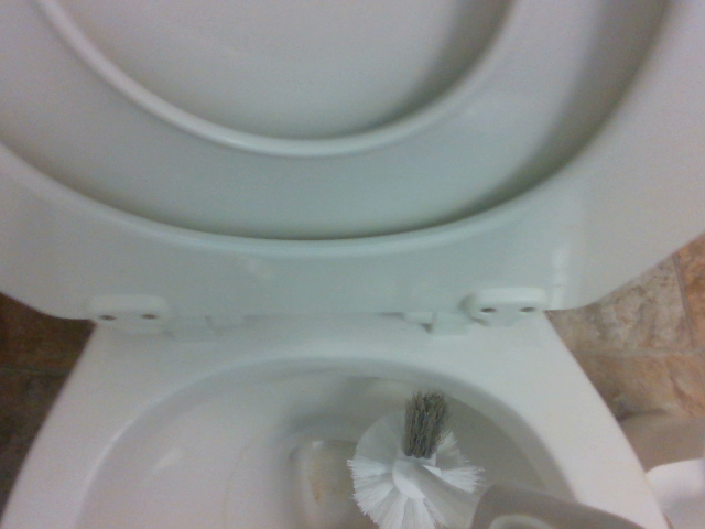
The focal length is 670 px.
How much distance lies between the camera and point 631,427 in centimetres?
69.0

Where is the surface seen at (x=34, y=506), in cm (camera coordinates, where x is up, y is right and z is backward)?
(-12.0, -15.3, -32.4)

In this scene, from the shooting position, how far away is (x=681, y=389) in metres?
0.72

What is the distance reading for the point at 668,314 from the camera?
751mm

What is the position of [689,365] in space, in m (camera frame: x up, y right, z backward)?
(-0.118, 0.363, -0.731)

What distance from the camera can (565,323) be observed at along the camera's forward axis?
745 mm

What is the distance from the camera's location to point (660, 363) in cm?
73.1

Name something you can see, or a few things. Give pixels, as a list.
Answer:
- brownish stain [321,481]

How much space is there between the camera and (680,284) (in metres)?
0.77

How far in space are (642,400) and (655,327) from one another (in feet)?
0.28

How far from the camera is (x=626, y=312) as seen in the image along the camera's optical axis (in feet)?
2.46

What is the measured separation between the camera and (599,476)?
1.158ft

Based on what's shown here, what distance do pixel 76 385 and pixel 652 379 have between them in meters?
0.60
